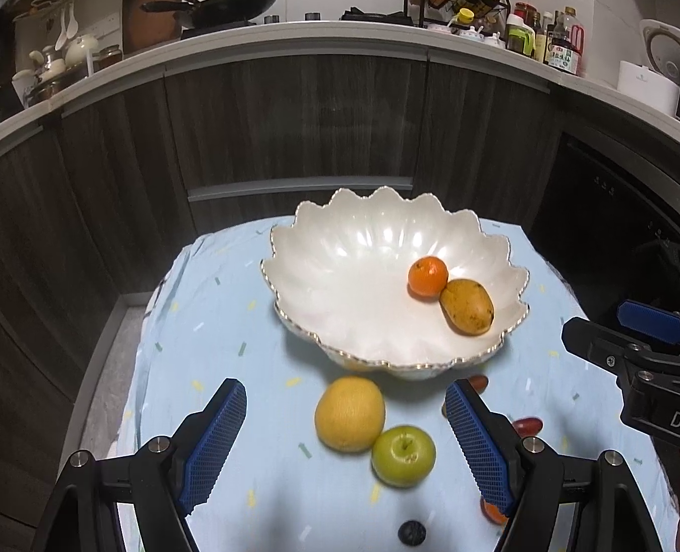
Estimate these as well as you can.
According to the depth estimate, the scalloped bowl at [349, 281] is 36.8 cm from the camera.
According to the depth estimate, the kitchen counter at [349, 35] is 48.8 cm from the camera.
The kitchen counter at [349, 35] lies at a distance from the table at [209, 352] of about 61.9 cm.
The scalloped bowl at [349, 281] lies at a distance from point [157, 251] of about 71.7 cm.
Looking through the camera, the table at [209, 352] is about 28.6 cm away.
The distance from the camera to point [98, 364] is 73.8 cm.
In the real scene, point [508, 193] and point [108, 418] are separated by 134.1 cm, point to point.
